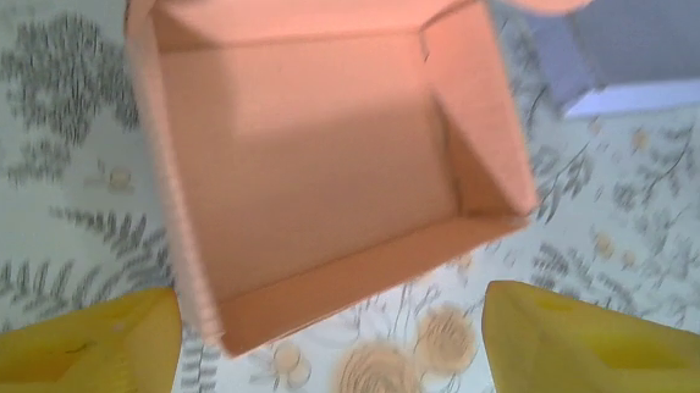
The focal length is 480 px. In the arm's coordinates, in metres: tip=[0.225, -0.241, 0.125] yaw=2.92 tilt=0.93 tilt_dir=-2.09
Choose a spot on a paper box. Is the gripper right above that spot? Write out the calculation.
Paper box: at (328, 109)
Going straight down, the gripper lands at: (253, 325)
Offset right in the image ~ 0.032 m
Offset up in the image ~ 0.090 m
Image right, in the arm's axes = (cos(yaw), sin(yaw)) = (cos(2.92), sin(2.92)) = (-0.976, 0.220)
Image up, in the arm's axes = (-sin(yaw), cos(yaw)) = (-0.220, -0.976)
Move = offset right * image right + offset up * image up = 0.032 * (-0.976, 0.220) + 0.090 * (-0.220, -0.976) = (-0.051, -0.081) m
Target = tip + move = (0.225, -0.241) + (-0.051, -0.081) = (0.174, -0.322) m
Length of the move = sqrt((-0.051)**2 + (-0.081)**2) = 0.096 m
Lined up (within 0.02 m)? 0.096 >= 0.02, so no
